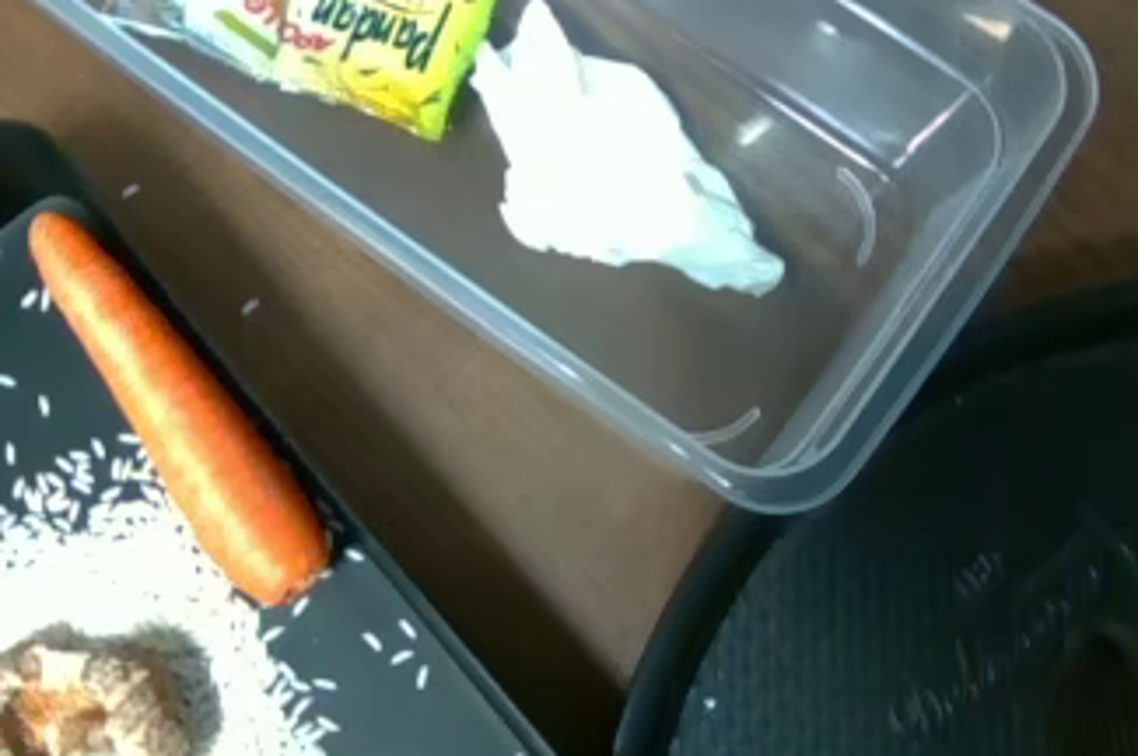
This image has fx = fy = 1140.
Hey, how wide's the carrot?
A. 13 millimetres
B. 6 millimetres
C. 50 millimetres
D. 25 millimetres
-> D. 25 millimetres
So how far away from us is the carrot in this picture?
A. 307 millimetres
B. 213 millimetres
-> A. 307 millimetres
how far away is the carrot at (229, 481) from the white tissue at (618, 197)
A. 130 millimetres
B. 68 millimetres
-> A. 130 millimetres
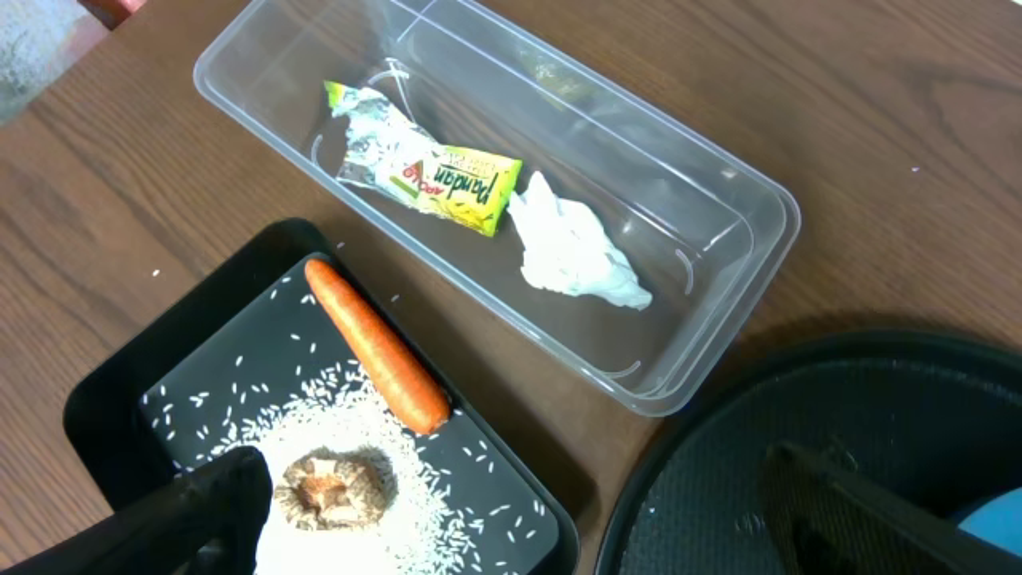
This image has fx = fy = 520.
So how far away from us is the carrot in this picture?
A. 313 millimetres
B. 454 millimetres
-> A. 313 millimetres
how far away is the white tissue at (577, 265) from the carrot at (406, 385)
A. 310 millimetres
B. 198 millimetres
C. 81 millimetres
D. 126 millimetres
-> D. 126 millimetres
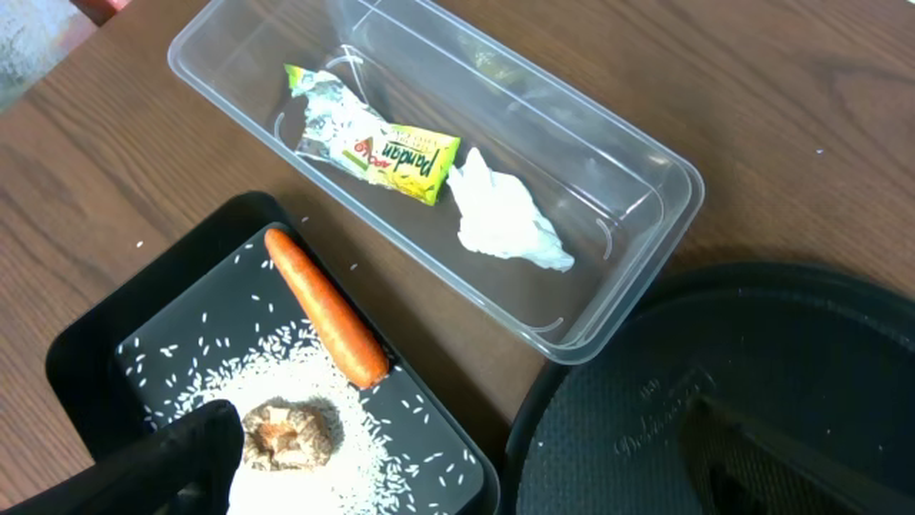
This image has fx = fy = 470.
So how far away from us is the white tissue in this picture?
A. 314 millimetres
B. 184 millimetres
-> A. 314 millimetres
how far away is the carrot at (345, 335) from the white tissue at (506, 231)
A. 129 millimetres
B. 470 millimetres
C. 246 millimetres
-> A. 129 millimetres
